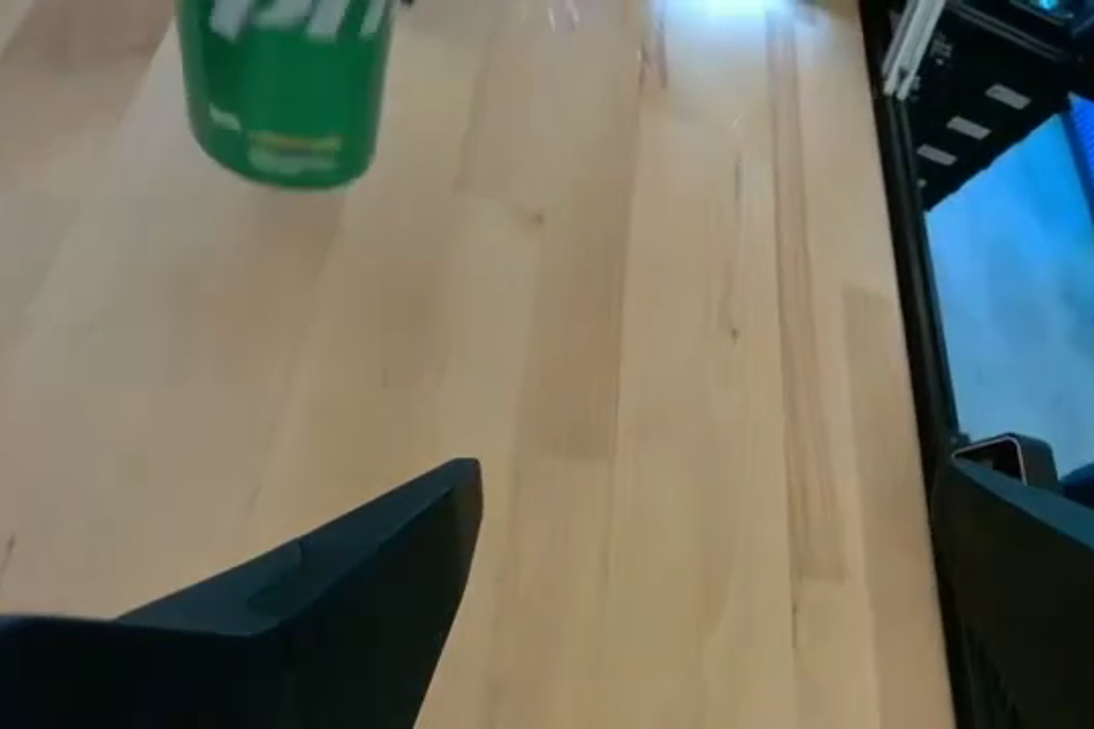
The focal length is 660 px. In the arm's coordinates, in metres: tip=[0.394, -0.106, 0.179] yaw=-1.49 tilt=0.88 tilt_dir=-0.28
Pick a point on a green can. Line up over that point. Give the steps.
Green can: at (286, 82)
Going straight down, the gripper lands at: (492, 607)
Error right in the picture ≈ -0.102 m
Error up in the picture ≈ 0.155 m
Picture right, in the arm's axes = (cos(yaw), sin(yaw)) = (cos(-1.49), sin(-1.49)) = (0.081, -0.997)
Picture up, in the arm's axes = (-sin(yaw), cos(yaw)) = (0.997, 0.081)
Move = error right × picture right + error up × picture up = -0.102 × (0.081, -0.997) + 0.155 × (0.997, 0.081) = (0.146, 0.114) m
Goal = tip + move = (0.394, -0.106) + (0.146, 0.114) = (0.540, 0.008) m
Distance to move = √(0.146² + 0.114²) = 0.185 m
Lined up to begin with (within 0.02 m)? 0.185 ≥ 0.02, so no
